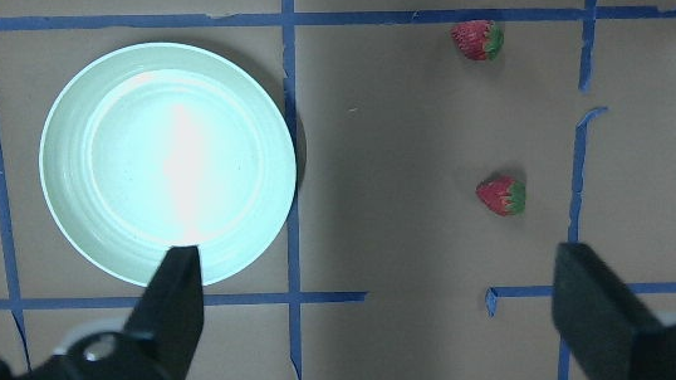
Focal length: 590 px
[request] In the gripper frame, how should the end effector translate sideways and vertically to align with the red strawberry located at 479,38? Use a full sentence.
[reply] The in-plane displacement from the gripper axis to the red strawberry located at 479,38 amounts to 8.9 centimetres right and 3.9 centimetres up.
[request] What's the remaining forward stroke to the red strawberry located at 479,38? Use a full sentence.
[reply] Projected onto the approach axis, the distance from the fingertips to the red strawberry located at 479,38 comes to 29.1 centimetres.
